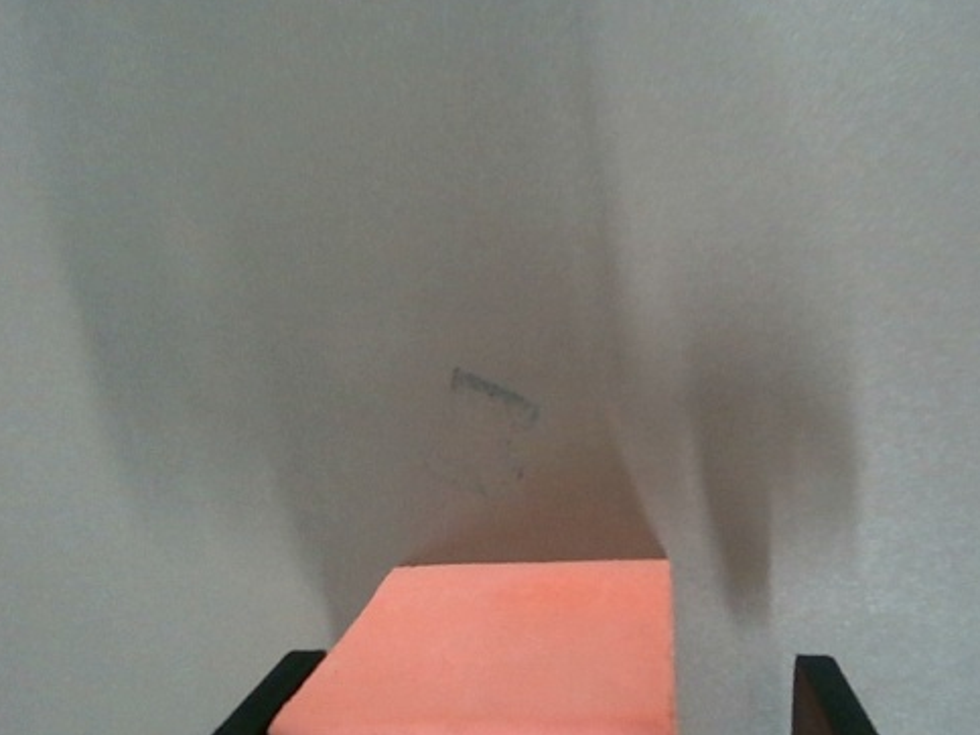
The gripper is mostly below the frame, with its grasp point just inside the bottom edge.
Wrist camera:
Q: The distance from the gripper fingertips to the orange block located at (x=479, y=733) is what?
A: Around 2.1 inches to the orange block located at (x=479, y=733).
